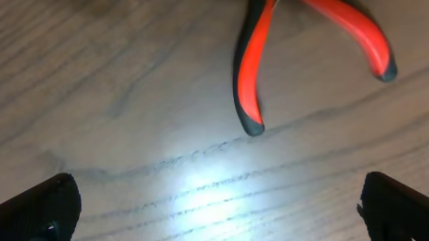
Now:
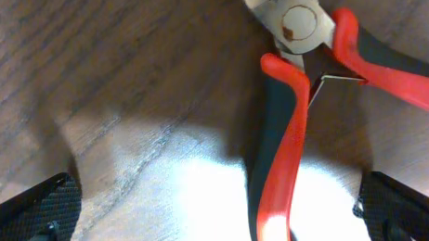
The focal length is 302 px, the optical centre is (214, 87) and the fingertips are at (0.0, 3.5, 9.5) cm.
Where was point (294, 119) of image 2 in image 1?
[264, 11]
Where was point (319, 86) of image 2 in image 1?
out of view
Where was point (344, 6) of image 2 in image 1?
out of view
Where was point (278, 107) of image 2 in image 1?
[256, 7]
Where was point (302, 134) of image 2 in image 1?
[267, 22]
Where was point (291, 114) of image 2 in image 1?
[262, 9]
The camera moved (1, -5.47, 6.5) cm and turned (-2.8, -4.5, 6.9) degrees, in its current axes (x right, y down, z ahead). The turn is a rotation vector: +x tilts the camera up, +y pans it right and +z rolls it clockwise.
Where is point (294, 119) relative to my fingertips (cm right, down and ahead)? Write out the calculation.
In image 1: (264, 11)
Lens distortion: small
Without the rotation = (264, 11) rotated by (2.8, 4.5, -6.9) degrees = (279, -13)
Disparity in y = -13 - 119 = -132 px
Pixels from centre = -13 - 87 = -100 px
Depth = (focal length * move down - pixels from centre * move ahead) / disparity = (302 * (-5.47) - (-100) * 6.5) / (-132) = (-1651.94 - (-650)) / (-132) = -1001.94 / (-132) = 7.6 cm
Right of the camera = (x - centre x) * depth / focal length = (294 - 214) * 7.6 / 302 = 2.0 cm
Down from the camera = (y - centre y) * depth / focal length = (119 - 87) * 7.6 / 302 = 0.8 cm
From the fingertips = (right, down, depth) - fingertips = (2.0, 0.8, 7.6) - (0.0, 3.5, 9.5) = (2.0, -2.7, -1.9) cm
Would the fingertips close on that exact spot? no
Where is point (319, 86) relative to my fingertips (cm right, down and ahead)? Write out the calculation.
In image 1: out of view, so can't triangulate
Depth by eye ~ 8.0 cm
Right of the camera = (x - centre x) * depth / focal length = (319 - 214) * 8.0 / 302 = 2.8 cm
Down from the camera = (y - centre y) * depth / focal length = (86 - 87) * 8.0 / 302 = 0.0 cm
From the fingertips = (right, down, depth) - fingertips = (2.8, 0.0, 8.0) - (0.0, 3.5, 9.5) = (2.8, -3.5, -1.5) cm
Would the fingertips close on that exact spot? no
